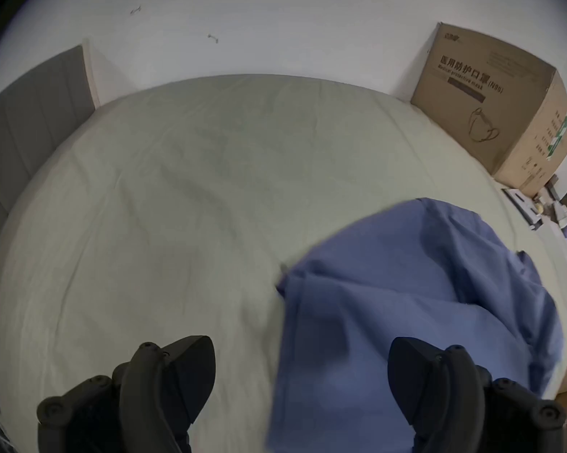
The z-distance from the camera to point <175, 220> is 20.0 cm.
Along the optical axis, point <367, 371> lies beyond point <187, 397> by 5.5 cm.
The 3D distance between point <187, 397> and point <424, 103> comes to 113.2 cm.
